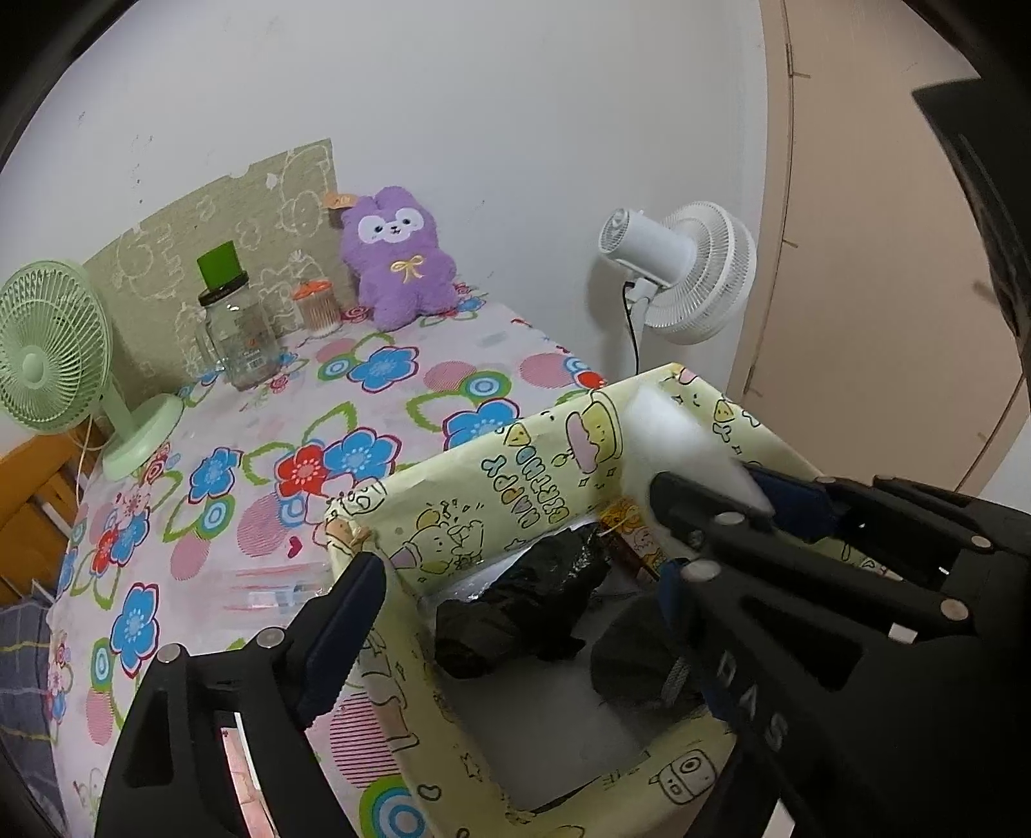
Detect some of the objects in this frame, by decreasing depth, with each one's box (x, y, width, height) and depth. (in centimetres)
- white fan: [599, 202, 157, 142], 58.5 cm
- cotton swab container: [292, 278, 49, 60], 45.8 cm
- purple plush toy: [341, 186, 117, 145], 44.1 cm
- glass mason jar: [198, 273, 82, 118], 37.5 cm
- clear plastic package: [221, 562, 112, 64], 22.2 cm
- black plastic bag: [435, 524, 175, 154], 17.1 cm

